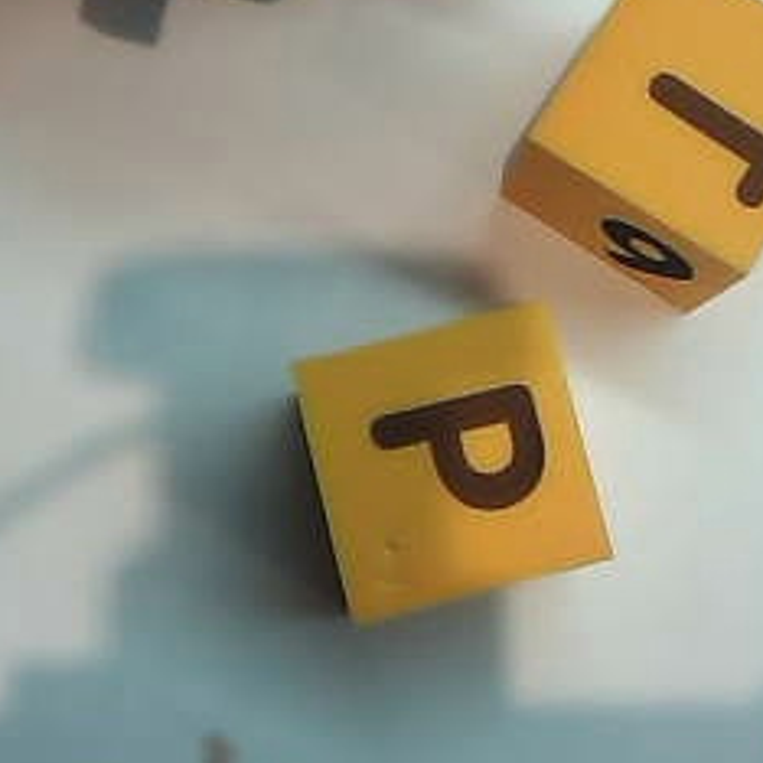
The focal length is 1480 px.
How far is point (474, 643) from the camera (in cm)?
31.9
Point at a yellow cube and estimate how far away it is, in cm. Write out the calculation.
Position in the image: (438, 432)
Opposite edges: (417, 334), (482, 590)
Size in the image = √((482 - 417)² + (590 - 334)²) = 264 px
True size ≈ 4.9 cm
Distance = focal length · true size / size in the image = 1480 · 4.9 / 264 = 27.5 cm
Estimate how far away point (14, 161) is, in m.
0.333
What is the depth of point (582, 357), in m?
0.331
